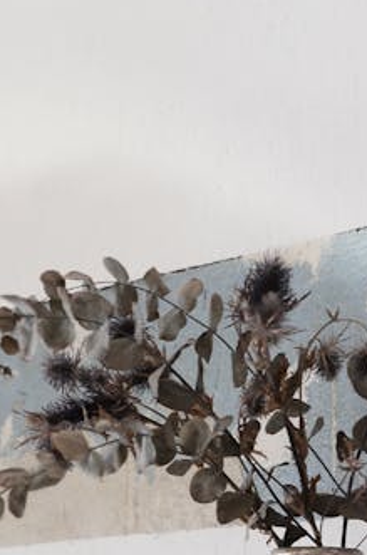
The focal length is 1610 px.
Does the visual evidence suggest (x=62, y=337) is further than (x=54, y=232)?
No

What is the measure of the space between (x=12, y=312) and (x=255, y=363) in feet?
0.74

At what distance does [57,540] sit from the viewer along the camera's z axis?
172cm

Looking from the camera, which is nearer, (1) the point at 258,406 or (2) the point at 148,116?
(1) the point at 258,406

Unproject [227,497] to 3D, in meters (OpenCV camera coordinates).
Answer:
(0.04, 0.18, 1.31)

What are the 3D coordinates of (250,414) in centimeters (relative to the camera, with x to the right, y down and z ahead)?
(6, 12, 135)

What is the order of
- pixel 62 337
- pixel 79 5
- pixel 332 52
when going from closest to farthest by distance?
pixel 62 337
pixel 332 52
pixel 79 5

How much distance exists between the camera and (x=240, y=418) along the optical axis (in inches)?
53.3

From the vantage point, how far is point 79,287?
179 cm

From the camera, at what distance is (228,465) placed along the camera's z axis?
153 cm

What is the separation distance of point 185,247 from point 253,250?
0.34 feet

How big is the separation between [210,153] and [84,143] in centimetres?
20

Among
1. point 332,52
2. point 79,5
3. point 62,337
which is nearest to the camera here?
point 62,337

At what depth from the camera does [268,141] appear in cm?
159

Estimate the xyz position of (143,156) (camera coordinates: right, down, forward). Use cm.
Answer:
(-4, -13, 173)

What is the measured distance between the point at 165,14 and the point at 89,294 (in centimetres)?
55

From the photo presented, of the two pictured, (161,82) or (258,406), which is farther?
(161,82)

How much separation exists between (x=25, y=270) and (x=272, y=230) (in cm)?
39

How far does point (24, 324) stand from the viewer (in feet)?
4.12

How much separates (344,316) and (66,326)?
0.31 meters

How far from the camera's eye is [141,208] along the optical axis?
1716 millimetres

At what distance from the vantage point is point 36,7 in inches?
75.2

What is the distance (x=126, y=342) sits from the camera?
4.18 ft
